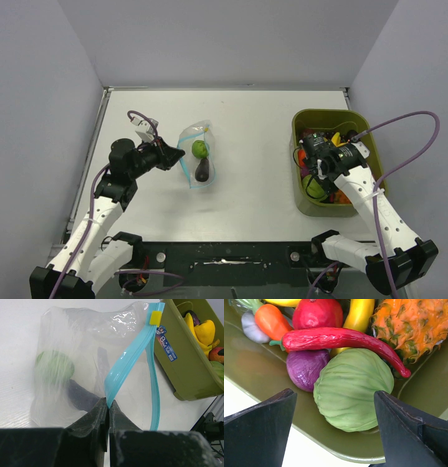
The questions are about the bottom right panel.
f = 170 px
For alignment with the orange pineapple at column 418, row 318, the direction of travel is right.
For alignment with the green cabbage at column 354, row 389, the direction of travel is right.
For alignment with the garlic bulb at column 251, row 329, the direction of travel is left.
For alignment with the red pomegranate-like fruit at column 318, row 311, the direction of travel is left.
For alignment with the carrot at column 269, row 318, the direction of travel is left.
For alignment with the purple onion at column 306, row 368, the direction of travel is left.
